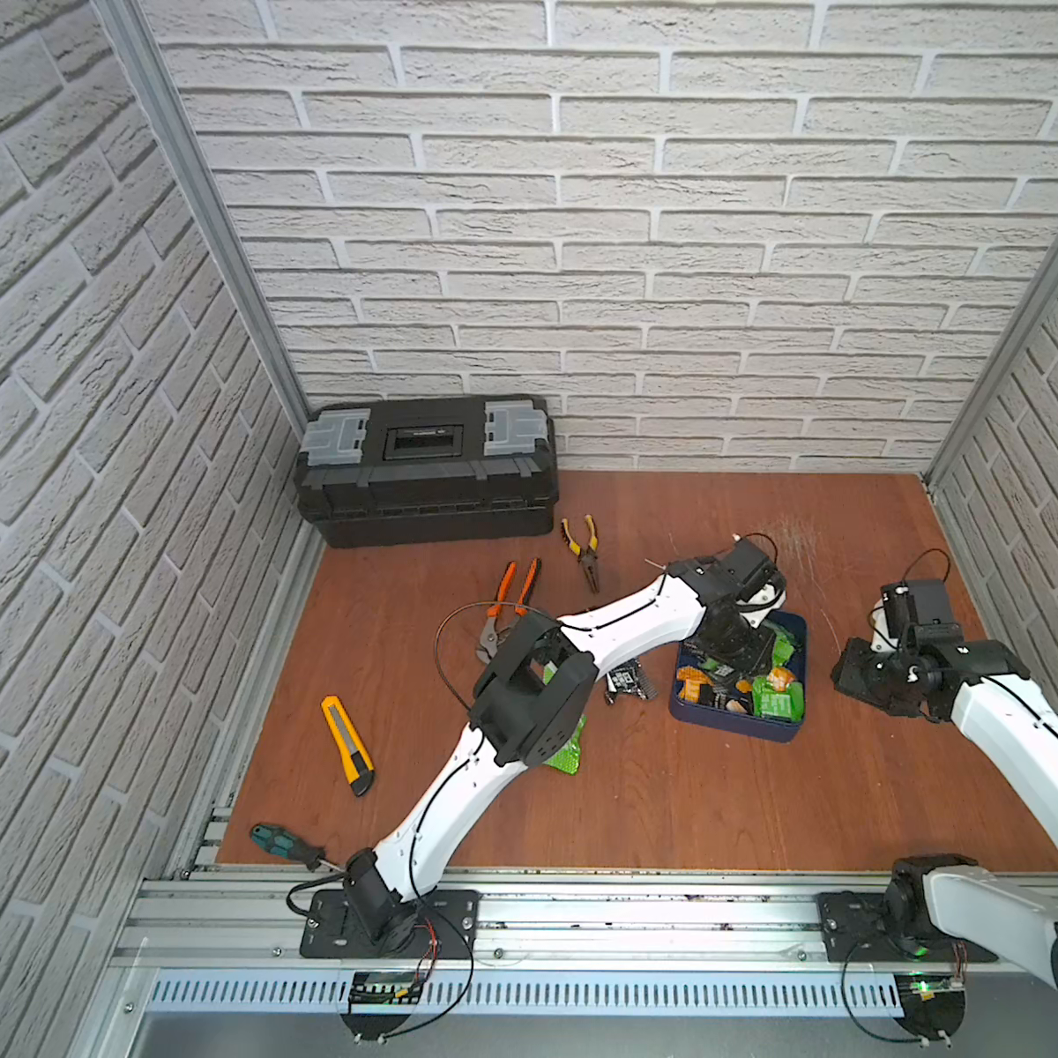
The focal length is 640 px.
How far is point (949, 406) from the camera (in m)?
1.15
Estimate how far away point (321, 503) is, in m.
1.00
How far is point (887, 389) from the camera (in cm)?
113.1
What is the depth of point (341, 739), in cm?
89.0
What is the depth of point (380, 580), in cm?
107.1
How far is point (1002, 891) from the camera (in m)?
0.57
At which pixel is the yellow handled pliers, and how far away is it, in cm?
(577, 547), 110.8 cm
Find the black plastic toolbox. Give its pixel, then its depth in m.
(461, 466), 1.002 m
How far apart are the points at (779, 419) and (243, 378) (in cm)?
90.5
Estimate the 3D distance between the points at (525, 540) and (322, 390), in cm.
44.2
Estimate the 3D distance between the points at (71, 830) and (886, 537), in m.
1.21
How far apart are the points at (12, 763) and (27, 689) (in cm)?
6.8
